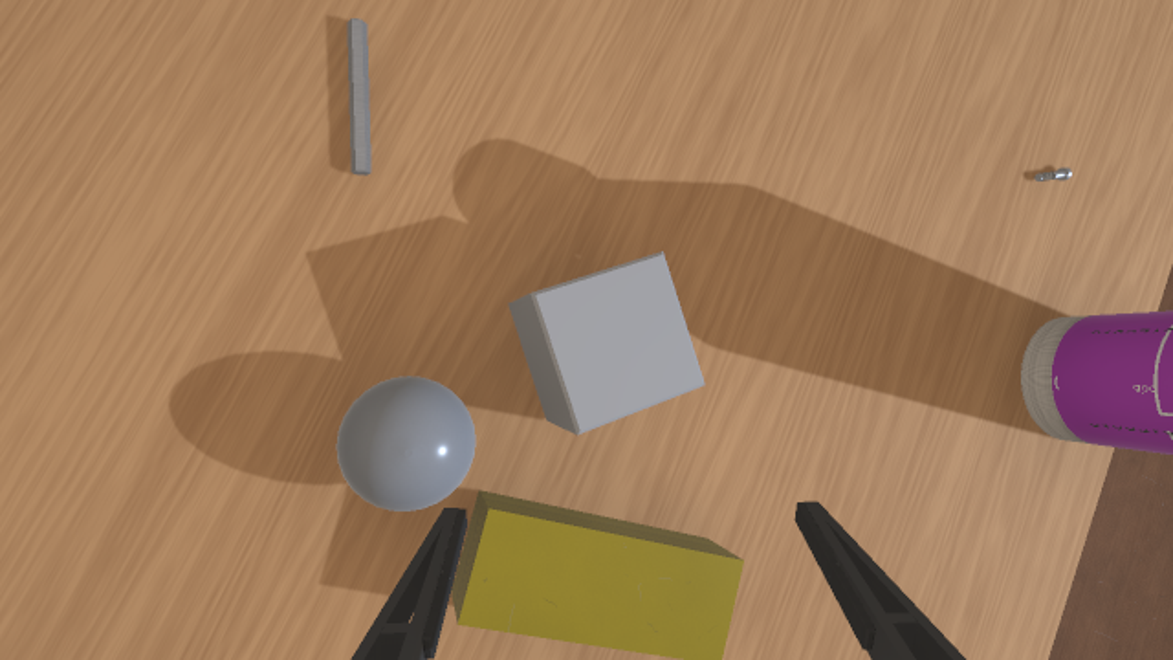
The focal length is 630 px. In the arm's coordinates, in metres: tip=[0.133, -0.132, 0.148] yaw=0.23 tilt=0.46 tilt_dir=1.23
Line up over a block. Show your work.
Block: pixel (594, 580)
Where the gripper would land: (521, 435)
Offset right in the image ≈ 0.019 m
Offset up in the image ≈ -0.046 m
Image right, in the arm's axes = (cos(yaw), sin(yaw)) = (cos(0.23), sin(0.23)) = (0.974, 0.228)
Image up, in the arm's axes = (-sin(yaw), cos(yaw)) = (-0.228, 0.974)
Move = offset right × image right + offset up × image up = 0.019 × (0.974, 0.228) + (-0.046) × (-0.228, 0.974) = (0.029, -0.040) m
New position = tip + move = (0.133, -0.132) + (0.029, -0.040) = (0.162, -0.172) m
Length of the move = √(0.029² + (-0.040)²) = 0.049 m
Lined up already (within 0.02 m)? 0.049 ≥ 0.02, so no
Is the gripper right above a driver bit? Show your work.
Driver bit: pixel (360, 98)
Where the gripper would land: (521, 435)
Offset right in the image ≈ -0.056 m
Offset up in the image ≈ 0.119 m
Image right, in the arm's axes = (cos(yaw), sin(yaw)) = (cos(0.23), sin(0.23)) = (0.974, 0.228)
Image up, in the arm's axes = (-sin(yaw), cos(yaw)) = (-0.228, 0.974)
Move = offset right × image right + offset up × image up = -0.056 × (0.974, 0.228) + 0.119 × (-0.228, 0.974) = (-0.082, 0.103) m
New position = tip + move = (0.133, -0.132) + (-0.082, 0.103) = (0.051, -0.029) m
Length of the move = √((-0.082)² + 0.103²) = 0.132 m
Lined up (within 0.02 m)? 0.132 ≥ 0.02, so no
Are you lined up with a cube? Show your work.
Cube: pixel (607, 343)
Where the gripper would land: (521, 435)
Offset right in the image ≈ 0.019 m
Offset up in the image ≈ 0.034 m
Image right, in the arm's axes = (cos(yaw), sin(yaw)) = (cos(0.23), sin(0.23)) = (0.974, 0.228)
Image up, in the arm's axes = (-sin(yaw), cos(yaw)) = (-0.228, 0.974)
Move = offset right × image right + offset up × image up = 0.019 × (0.974, 0.228) + 0.034 × (-0.228, 0.974) = (0.011, 0.037) m
New position = tip + move = (0.133, -0.132) + (0.011, 0.037) = (0.144, -0.095) m
Length of the move = √(0.011² + 0.037²) = 0.039 m
Lined up (within 0.02 m)? 0.039 ≥ 0.02, so no
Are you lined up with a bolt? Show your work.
Bolt: pixel (1054, 175)
Where the gripper would land: (521, 435)
Offset right in the image ≈ 0.262 m
Offset up in the image ≈ 0.114 m
Image right, in the arm's axes = (cos(yaw), sin(yaw)) = (cos(0.23), sin(0.23)) = (0.974, 0.228)
Image up, in the arm's axes = (-sin(yaw), cos(yaw)) = (-0.228, 0.974)
Move = offset right × image right + offset up × image up = 0.262 × (0.974, 0.228) + 0.114 × (-0.228, 0.974) = (0.229, 0.171) m
New position = tip + move = (0.133, -0.132) + (0.229, 0.171) = (0.362, 0.039) m
Length of the move = √(0.229² + 0.171²) = 0.286 m
Lined up (within 0.02 m)? 0.286 ≥ 0.02, so no
